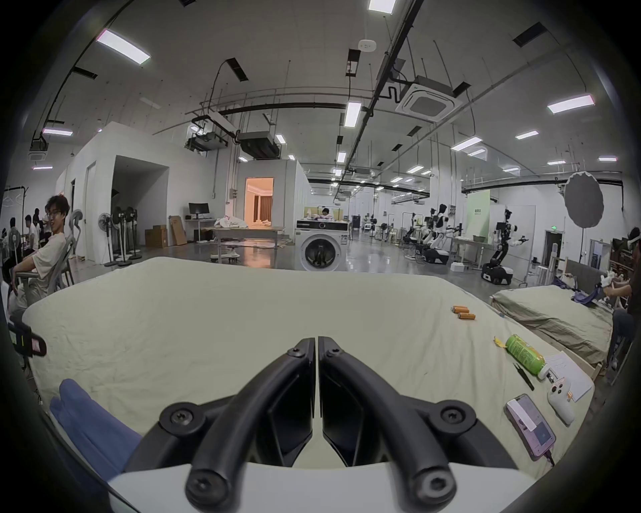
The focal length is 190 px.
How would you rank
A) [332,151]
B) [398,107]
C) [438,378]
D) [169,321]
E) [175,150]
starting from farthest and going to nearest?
[332,151], [175,150], [398,107], [169,321], [438,378]

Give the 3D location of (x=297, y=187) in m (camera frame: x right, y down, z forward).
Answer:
(-0.900, -2.750, 7.126)

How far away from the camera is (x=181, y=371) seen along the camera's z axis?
10.74 inches

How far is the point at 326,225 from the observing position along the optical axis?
6.845 ft

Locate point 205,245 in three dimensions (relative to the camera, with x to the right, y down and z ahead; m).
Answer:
(-3.377, -0.334, 4.920)

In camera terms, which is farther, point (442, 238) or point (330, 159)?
point (330, 159)

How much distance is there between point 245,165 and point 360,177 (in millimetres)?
5037

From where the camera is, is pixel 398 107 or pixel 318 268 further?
pixel 398 107

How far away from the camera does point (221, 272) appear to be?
939 mm

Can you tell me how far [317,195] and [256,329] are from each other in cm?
816.1

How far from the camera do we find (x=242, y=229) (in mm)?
2021

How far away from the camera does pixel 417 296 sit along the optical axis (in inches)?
30.16

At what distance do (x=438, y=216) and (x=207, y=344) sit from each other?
5246 millimetres

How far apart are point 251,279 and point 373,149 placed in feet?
30.927

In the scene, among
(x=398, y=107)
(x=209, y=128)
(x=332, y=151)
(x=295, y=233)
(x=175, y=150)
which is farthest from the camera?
(x=332, y=151)

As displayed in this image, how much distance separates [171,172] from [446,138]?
9.569 metres

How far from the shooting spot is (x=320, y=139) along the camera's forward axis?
804.5 cm

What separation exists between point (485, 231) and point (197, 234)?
8.397 meters

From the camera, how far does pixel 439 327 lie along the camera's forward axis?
0.500 m

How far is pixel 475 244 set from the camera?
3825 millimetres

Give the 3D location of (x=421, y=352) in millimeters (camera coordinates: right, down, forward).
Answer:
(252, 239, 391)

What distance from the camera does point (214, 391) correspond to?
0.837 feet

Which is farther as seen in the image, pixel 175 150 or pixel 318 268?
pixel 175 150
